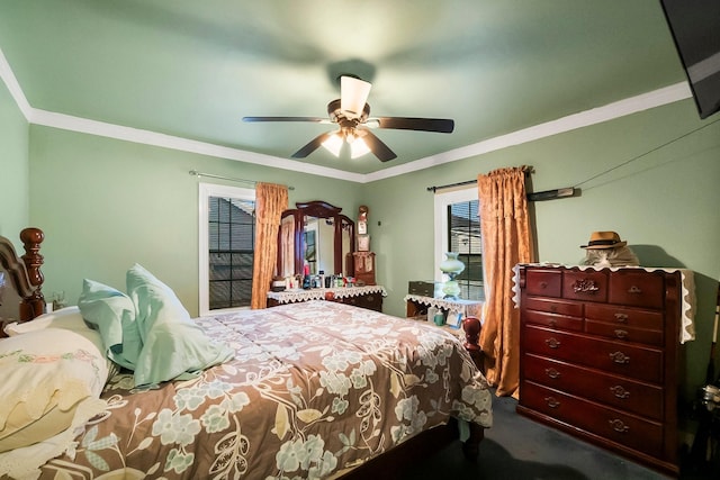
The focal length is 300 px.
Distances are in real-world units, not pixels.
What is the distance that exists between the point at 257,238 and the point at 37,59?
2.24 m

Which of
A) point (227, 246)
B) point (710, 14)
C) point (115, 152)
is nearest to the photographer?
point (710, 14)

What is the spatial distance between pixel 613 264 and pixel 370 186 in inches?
127

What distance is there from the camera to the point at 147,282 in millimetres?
1536

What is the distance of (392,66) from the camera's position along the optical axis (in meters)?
1.96

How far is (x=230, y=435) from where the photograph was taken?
1053 millimetres

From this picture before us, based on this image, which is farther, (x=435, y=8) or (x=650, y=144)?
(x=650, y=144)

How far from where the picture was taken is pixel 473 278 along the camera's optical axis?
358 cm

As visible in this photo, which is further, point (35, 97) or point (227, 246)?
point (227, 246)

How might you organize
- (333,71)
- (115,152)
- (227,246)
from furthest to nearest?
(227,246), (115,152), (333,71)

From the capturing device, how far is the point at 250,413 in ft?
3.66

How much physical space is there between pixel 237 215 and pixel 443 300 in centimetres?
267

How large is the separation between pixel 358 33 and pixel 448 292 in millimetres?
2629

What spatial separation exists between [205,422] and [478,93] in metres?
2.61

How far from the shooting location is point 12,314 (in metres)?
1.51

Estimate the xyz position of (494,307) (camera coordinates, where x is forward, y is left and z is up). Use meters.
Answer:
(3.06, -1.37, -0.69)

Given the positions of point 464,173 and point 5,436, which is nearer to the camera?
point 5,436

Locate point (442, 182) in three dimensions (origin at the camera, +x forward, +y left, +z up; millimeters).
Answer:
(3740, -1033, 717)

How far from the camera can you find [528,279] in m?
2.54

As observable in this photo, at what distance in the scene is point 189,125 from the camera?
2865 millimetres

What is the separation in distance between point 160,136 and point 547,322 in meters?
4.03

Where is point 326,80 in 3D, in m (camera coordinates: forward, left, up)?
(2.12, 0.23, 1.13)

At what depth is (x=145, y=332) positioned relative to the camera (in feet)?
4.26
